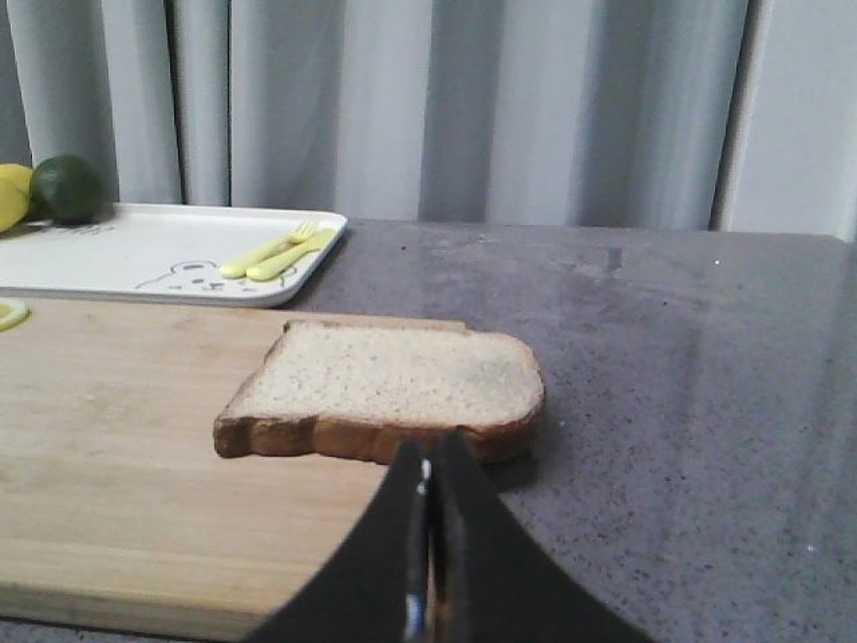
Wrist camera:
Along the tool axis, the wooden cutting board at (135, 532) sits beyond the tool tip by 9 centimeters.
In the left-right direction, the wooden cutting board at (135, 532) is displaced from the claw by 10 centimeters left.
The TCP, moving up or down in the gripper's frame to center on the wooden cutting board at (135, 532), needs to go 8 centimeters down.
